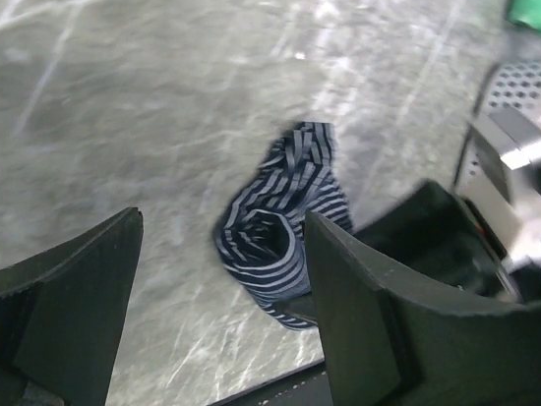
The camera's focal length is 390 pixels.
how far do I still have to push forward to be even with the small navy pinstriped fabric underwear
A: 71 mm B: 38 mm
B: 38 mm
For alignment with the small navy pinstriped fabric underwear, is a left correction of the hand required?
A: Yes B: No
B: No
